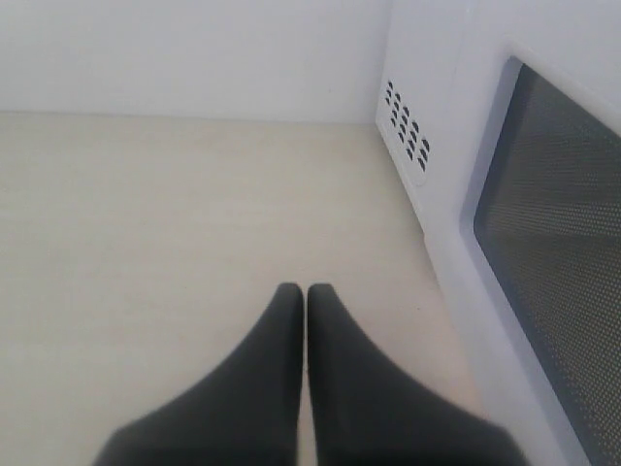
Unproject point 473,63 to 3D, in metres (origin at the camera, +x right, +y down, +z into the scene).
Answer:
(0.101, -0.090, 0.294)

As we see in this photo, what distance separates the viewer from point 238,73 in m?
0.53

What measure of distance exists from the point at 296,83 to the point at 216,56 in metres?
0.09

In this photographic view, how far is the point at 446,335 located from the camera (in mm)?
311

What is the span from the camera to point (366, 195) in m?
0.45

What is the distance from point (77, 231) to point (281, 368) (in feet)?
1.18

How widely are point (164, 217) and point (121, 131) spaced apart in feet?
0.60

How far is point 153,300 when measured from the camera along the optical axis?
325mm

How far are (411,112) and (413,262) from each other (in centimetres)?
13.7

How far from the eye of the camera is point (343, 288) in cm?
34.1

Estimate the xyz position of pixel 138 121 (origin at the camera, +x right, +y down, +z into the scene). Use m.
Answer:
(-0.199, -0.104, 0.560)

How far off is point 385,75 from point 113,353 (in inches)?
14.97

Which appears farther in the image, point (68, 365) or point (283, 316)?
point (68, 365)

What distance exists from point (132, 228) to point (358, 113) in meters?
0.29

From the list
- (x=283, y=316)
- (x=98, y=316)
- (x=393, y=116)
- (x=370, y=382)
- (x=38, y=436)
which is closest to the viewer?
(x=370, y=382)

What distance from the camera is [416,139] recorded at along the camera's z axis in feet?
1.32

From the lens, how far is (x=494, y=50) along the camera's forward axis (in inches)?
10.60

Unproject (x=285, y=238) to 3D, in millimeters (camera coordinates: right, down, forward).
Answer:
(-19, 22, 387)

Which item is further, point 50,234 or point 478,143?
point 50,234

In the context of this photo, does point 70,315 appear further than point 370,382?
Yes

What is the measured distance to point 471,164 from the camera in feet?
0.98

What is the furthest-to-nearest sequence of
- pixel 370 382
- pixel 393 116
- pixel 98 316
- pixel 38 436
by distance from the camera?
pixel 393 116
pixel 98 316
pixel 38 436
pixel 370 382

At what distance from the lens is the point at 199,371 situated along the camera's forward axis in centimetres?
28.1
